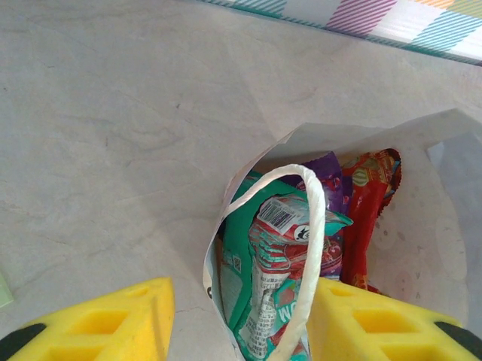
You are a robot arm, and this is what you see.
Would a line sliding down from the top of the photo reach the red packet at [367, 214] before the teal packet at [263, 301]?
Yes.
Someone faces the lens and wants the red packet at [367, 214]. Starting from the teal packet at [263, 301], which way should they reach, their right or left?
Left.
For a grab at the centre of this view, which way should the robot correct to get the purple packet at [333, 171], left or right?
Right.
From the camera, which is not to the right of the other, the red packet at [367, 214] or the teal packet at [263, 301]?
The teal packet.
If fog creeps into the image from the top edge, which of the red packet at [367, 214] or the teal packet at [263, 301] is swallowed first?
The red packet.
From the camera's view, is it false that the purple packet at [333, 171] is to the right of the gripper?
No.
